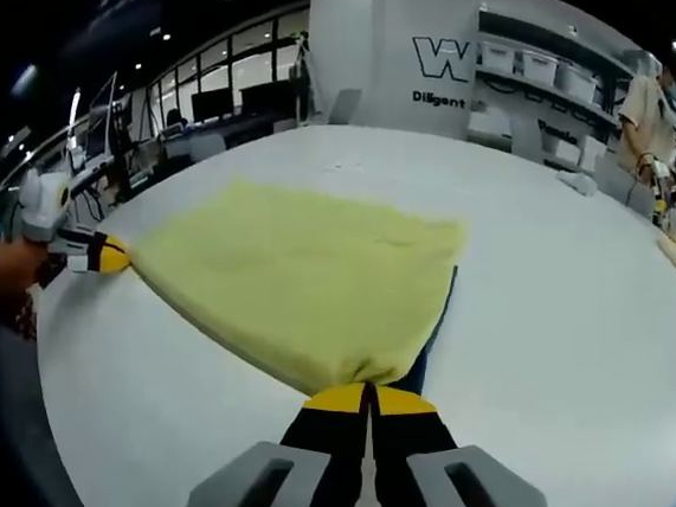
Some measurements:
Q: Camera distance of the surface at [474, 264]? Answer in a sentence.
A: Along the camera's viewing axis, the surface at [474, 264] is 8.6 inches out.
Q: Camera distance of the surface at [497, 250]? Answer in a sentence.
A: Along the camera's viewing axis, the surface at [497, 250] is 9.3 inches out.
Q: Camera distance of the template at pixel [431, 325]? Answer in a sentence.
A: Along the camera's viewing axis, the template at pixel [431, 325] is 5.6 inches out.
Q: Camera distance of the garment at pixel [303, 276]? Answer in a sentence.
A: Along the camera's viewing axis, the garment at pixel [303, 276] is 7.3 inches out.
Q: Camera distance of the surface at [491, 203]? Answer in a sentence.
A: Along the camera's viewing axis, the surface at [491, 203] is 13.3 inches out.
Q: Camera distance of the surface at [429, 167]? Answer in a sentence.
A: Along the camera's viewing axis, the surface at [429, 167] is 18.3 inches out.
